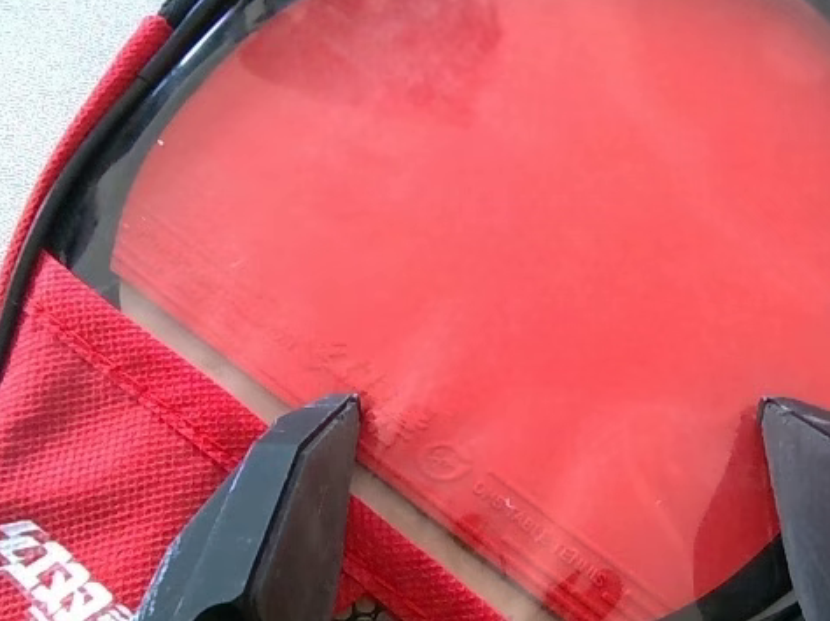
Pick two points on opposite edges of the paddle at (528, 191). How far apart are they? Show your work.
Real span ≈ 13.8 cm
Opposite edges: (290, 7), (792, 394)
Span in the image = sqrt((792 - 290)^2 + (394 - 7)^2) = 634 px
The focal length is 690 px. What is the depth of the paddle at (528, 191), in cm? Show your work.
Distance from the camera = focal length * real span / span in the image = 690 * 13.8 / 634 = 15.0 cm
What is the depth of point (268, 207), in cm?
14.4
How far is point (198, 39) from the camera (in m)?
0.153
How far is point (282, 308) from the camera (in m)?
0.139
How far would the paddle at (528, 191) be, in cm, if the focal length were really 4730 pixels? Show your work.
Distance from the camera = focal length * real span / span in the image = 4730 * 13.8 / 634 = 103.0 cm
